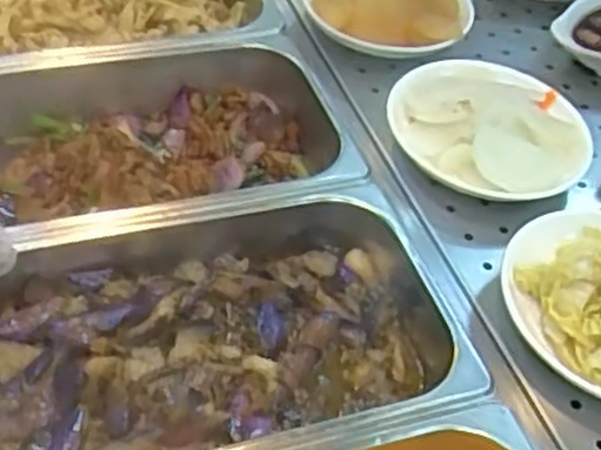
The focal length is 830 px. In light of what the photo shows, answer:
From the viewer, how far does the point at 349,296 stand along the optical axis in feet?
1.79

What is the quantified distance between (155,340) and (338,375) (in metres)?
0.11

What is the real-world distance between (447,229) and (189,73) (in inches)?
9.69

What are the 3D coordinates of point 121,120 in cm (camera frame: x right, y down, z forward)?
(-14.2, -8.3, 64.9)

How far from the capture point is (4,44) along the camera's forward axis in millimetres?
647

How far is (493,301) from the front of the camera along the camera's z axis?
0.54 metres

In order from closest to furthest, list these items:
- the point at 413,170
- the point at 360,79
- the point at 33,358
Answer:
the point at 33,358, the point at 413,170, the point at 360,79

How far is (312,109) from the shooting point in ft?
2.20

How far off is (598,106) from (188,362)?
0.40 meters

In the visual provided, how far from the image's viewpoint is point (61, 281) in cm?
51.4

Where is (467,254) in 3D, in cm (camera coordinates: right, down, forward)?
(11.0, 1.9, 55.8)

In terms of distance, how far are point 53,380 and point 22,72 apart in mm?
270

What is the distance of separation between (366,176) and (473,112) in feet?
0.29

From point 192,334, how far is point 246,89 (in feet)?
0.81

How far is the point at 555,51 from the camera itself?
72.8cm

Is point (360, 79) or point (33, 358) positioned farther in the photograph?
point (360, 79)

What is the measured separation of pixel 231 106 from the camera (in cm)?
68.6

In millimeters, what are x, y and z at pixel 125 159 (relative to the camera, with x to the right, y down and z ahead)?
(-133, -50, 618)

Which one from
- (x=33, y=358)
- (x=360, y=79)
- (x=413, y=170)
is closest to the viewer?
(x=33, y=358)

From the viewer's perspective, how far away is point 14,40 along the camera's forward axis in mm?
650

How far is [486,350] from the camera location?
52.3 cm

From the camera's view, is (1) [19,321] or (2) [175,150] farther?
(2) [175,150]

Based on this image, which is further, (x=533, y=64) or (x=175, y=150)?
(x=533, y=64)
